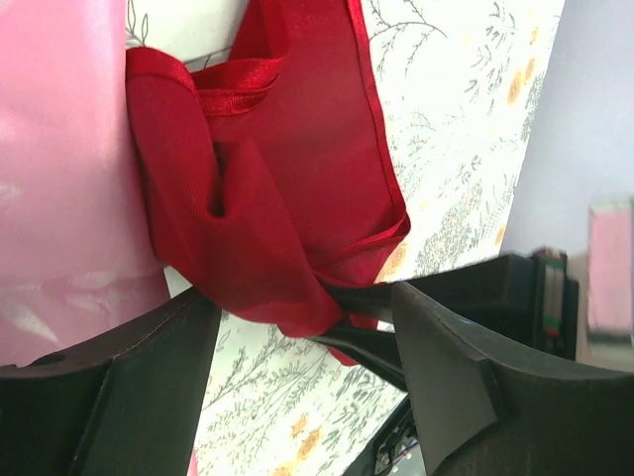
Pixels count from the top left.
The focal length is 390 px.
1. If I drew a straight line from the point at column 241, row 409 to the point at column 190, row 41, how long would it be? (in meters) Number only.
0.196
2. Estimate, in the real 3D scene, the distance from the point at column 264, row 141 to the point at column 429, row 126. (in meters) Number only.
0.167
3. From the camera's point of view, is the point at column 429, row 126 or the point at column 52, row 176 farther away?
point at column 429, row 126
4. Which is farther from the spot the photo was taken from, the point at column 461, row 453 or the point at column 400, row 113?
point at column 400, row 113
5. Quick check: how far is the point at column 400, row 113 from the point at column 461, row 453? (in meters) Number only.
0.217
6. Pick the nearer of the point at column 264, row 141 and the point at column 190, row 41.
point at column 190, row 41
